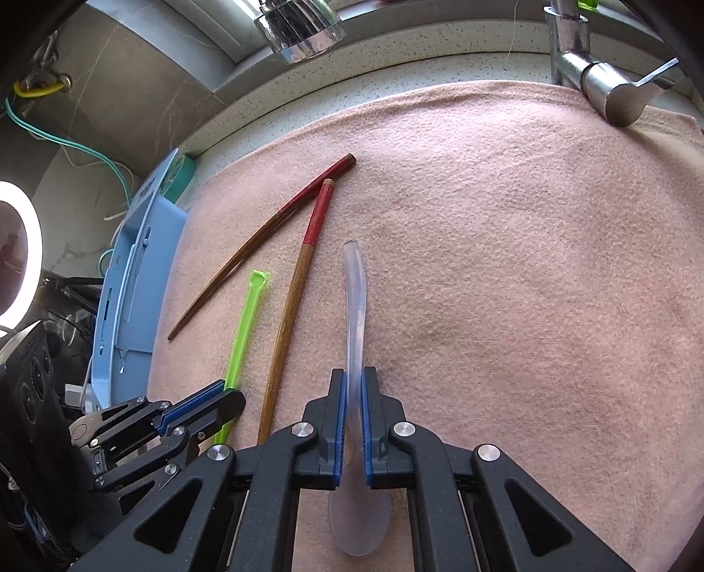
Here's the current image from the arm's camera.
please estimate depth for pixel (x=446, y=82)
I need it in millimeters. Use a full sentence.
From where the picture was taken, pixel (x=446, y=82) is about 198 mm away.
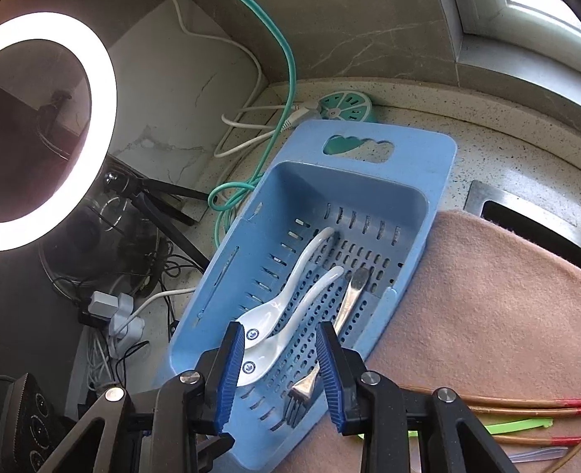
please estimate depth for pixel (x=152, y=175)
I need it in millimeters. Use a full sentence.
From where the picture was taken, pixel (x=152, y=175) is about 364 mm away.
